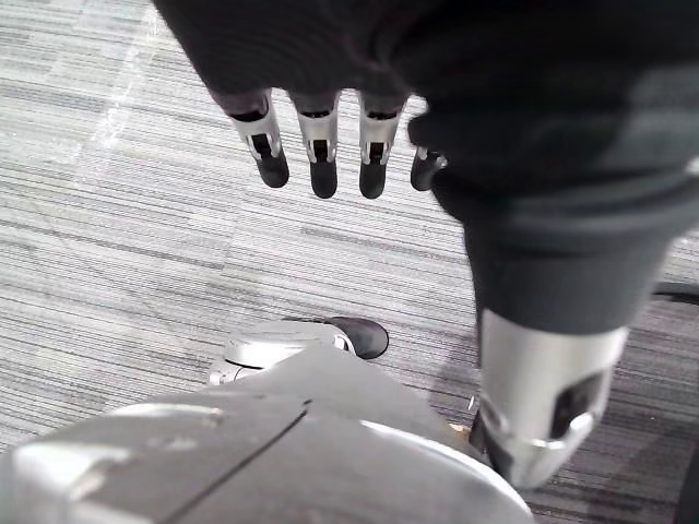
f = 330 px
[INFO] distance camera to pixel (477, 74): 4.9 centimeters
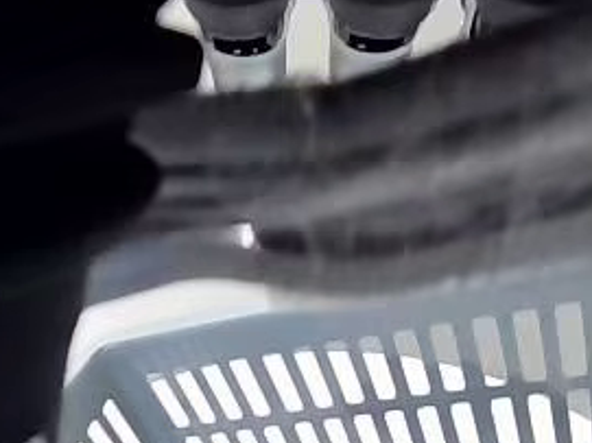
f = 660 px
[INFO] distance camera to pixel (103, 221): 6.2 centimeters
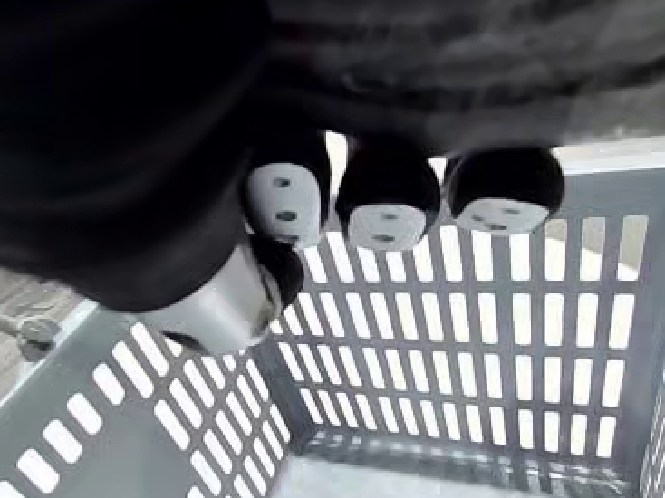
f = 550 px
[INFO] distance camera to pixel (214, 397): 31.3 centimeters
